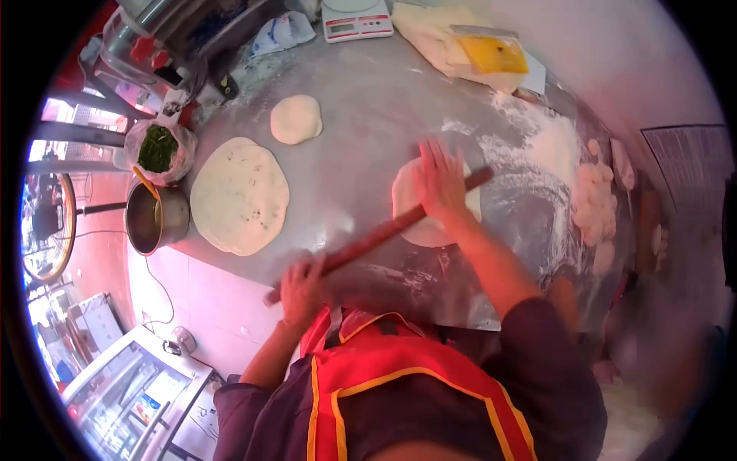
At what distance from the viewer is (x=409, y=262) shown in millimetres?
487

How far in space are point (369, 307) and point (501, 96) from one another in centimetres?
60.1

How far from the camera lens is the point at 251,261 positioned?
0.431 metres

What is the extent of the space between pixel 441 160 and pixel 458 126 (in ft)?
0.396

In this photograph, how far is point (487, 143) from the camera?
1.552 ft

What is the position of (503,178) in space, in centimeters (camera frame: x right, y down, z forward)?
(27.9, -12.9, 48.8)

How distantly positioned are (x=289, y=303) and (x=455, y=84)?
0.571m

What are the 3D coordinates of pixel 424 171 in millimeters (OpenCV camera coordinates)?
(75, -114, 414)

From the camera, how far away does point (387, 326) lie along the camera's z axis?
17.87 inches

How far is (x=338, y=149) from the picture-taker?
42.5 centimetres

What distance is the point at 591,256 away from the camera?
22.51 inches

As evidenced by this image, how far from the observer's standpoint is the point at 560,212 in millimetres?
530

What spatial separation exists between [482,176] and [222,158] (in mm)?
555

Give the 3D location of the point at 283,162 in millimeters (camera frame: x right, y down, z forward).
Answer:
(-194, -138, 416)

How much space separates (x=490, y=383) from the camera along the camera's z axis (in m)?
0.199

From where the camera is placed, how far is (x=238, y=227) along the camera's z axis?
0.408 meters

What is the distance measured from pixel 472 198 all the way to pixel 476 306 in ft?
0.890
